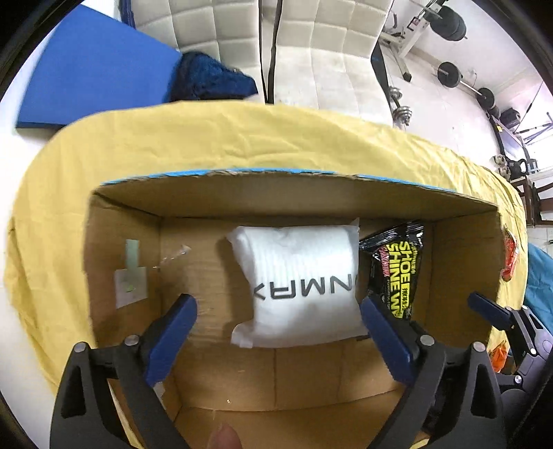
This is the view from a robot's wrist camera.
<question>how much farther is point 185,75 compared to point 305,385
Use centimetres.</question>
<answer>Approximately 24.3 centimetres.</answer>
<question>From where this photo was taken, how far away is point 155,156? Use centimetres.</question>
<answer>Approximately 21.1 centimetres.</answer>
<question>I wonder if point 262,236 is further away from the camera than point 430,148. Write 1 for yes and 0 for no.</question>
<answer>0</answer>
